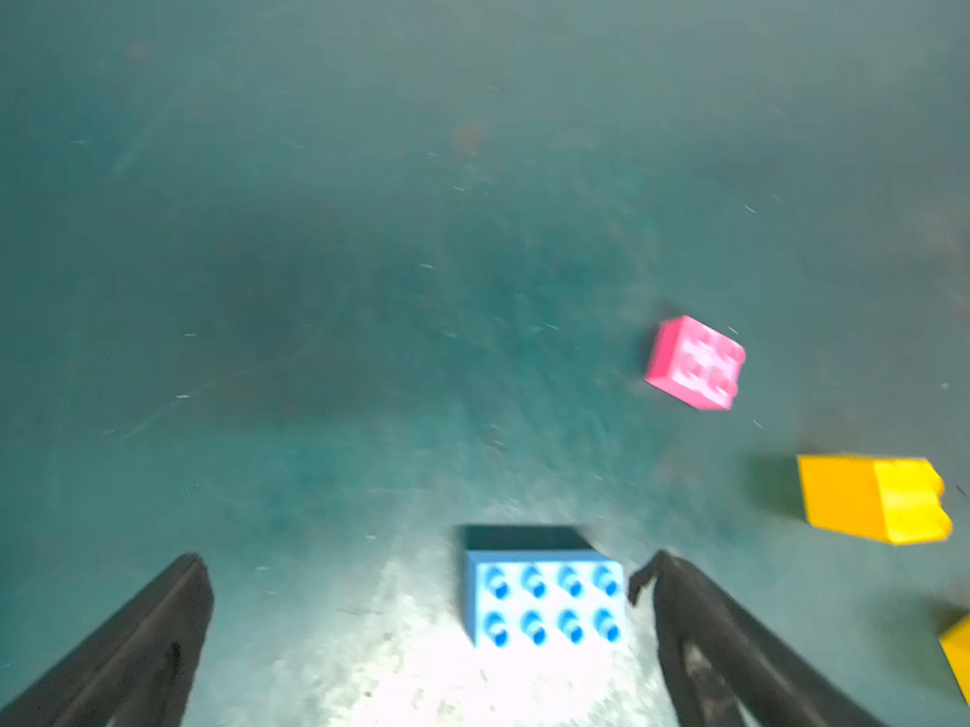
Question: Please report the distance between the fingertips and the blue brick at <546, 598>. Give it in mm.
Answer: 117mm

